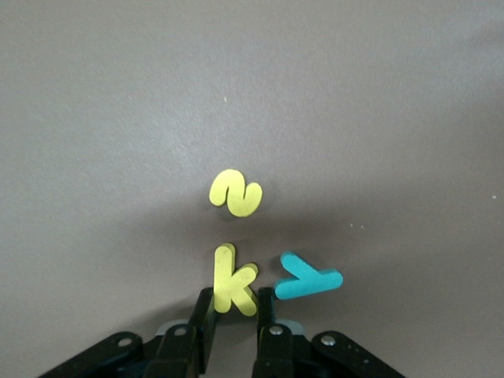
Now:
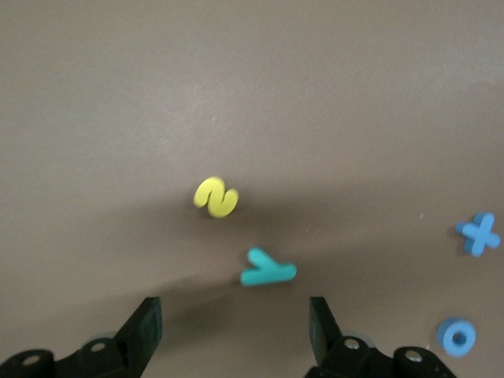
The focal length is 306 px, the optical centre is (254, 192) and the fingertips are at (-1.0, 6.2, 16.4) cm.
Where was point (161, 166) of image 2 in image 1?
[167, 162]
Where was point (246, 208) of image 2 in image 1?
[273, 203]
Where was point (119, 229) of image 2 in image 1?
[123, 241]
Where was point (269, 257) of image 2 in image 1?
[306, 263]
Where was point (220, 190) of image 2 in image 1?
[240, 184]
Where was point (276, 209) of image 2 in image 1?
[309, 203]
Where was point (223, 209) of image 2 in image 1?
[245, 207]
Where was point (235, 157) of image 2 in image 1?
[253, 144]
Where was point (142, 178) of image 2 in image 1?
[145, 177]
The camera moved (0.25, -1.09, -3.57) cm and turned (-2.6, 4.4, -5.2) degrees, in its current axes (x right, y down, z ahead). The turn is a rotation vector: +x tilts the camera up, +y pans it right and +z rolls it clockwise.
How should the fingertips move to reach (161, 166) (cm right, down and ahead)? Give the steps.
Same point in image 1: (167, 162)
Lens distortion: small
With the camera's turn undone = (167, 162) rotated by (2.6, -4.4, 5.2) degrees = (144, 138)
Parallax in y = 138 - 166 = -28 px
Pixels from centre = 138 - 192 = -54 px
Depth = (focal length · move down - pixels from centre · move ahead) / parallax = (306 · (-1.09) - (-54) · (-3.57)) / (-28) = (-333.54 - 192.78) / (-28) = -526.32 / (-28) = 18.8 cm
Right of the camera = (x - centre x) · depth / focal length = (161 - 254) · 18.8 / 306 = -5.7 cm
Down from the camera = (y - centre y) · depth / focal length = (166 - 192) · 18.8 / 306 = -1.6 cm
From the fingertips = (right, down, depth) - fingertips = (-5.7, -1.6, 18.8) - (-1.0, 6.2, 16.4) = (-4.7, -7.8, 2.4) cm
Between the fingers? no
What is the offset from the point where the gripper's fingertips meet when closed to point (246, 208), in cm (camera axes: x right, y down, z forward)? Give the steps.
Same point in image 1: (273, 203)
Lens distortion: small
With the camera's turn undone = (273, 203) rotated by (2.6, -4.4, 5.2) degrees = (249, 190)
Parallax in y = 190 - 208 = -18 px
Pixels from centre = 190 - 192 = -2 px
Depth = (focal length · move down - pixels from centre · move ahead) / parallax = (306 · (-1.09) - (-2) · (-3.57)) / (-18) = (-333.54 - 7.14) / (-18) = -340.68 / (-18) = 18.9 cm
Right of the camera = (x - centre x) · depth / focal length = (246 - 254) · 18.9 / 306 = -0.5 cm
Down from the camera = (y - centre y) · depth / focal length = (208 - 192) · 18.9 / 306 = 1.0 cm
From the fingertips = (right, down, depth) - fingertips = (-0.5, 1.0, 18.9) - (-1.0, 6.2, 16.4) = (0.5, -5.2, 2.5) cm
Between the fingers? no
